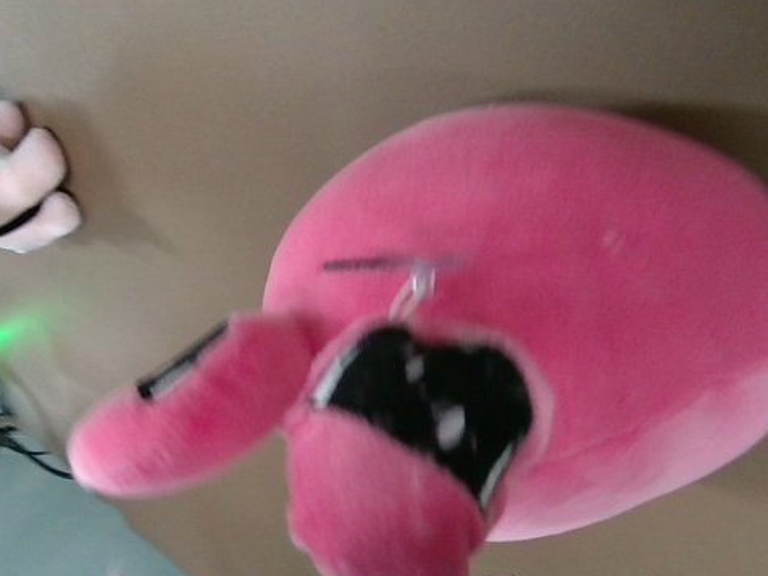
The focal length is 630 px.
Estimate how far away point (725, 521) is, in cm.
28.4
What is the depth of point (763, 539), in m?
0.28
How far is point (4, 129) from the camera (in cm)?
50.7
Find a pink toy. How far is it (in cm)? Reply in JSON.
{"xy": [609, 339], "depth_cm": 15.7}
